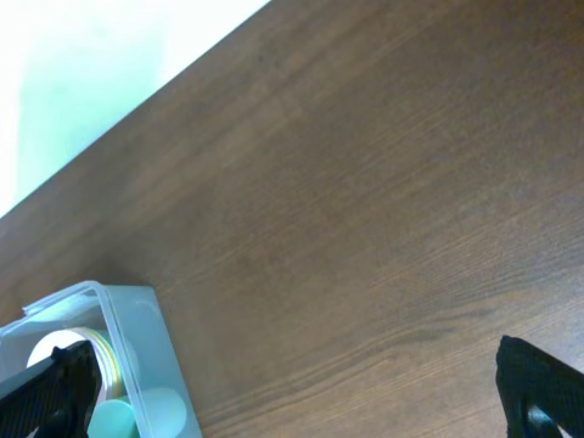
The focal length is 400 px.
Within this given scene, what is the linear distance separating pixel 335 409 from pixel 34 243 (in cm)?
47.7

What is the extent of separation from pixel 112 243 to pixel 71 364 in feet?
1.55

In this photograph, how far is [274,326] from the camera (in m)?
0.43

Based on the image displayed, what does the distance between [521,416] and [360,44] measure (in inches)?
16.61

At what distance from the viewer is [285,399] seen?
1.379 ft

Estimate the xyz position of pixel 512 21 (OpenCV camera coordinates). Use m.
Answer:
(0.215, -0.193, 0.383)

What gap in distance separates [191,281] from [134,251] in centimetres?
9.5

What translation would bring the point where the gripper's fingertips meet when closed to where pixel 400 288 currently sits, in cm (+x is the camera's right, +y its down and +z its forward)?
(10.9, 3.5, 29.8)

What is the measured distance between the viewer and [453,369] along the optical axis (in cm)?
36.9

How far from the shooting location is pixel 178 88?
0.51 m

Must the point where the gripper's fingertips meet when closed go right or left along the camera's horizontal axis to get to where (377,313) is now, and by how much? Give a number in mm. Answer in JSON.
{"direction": "right", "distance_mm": 87}

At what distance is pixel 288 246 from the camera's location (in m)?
0.44

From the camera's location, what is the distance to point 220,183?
473mm

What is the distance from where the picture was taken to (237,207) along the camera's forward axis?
0.46 meters

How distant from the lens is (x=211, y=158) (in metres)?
0.48

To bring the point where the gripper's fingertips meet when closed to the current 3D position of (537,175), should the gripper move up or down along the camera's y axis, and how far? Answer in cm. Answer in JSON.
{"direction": "up", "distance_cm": 7.4}

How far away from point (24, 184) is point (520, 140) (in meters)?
0.63

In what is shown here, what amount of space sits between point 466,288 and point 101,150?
488 millimetres

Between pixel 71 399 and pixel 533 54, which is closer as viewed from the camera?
pixel 71 399

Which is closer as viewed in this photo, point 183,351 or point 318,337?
point 318,337

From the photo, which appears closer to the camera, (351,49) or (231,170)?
(351,49)

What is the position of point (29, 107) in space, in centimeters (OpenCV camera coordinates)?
(-30.6, -13.0, 45.3)

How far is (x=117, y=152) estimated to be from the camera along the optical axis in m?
0.53

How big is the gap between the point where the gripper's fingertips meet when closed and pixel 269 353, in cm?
35.6

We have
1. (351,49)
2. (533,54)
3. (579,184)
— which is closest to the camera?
(579,184)

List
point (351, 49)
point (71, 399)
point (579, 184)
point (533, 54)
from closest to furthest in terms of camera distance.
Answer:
point (71, 399) < point (579, 184) < point (533, 54) < point (351, 49)

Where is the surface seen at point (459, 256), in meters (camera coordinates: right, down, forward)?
(0.160, 0.036, 0.378)
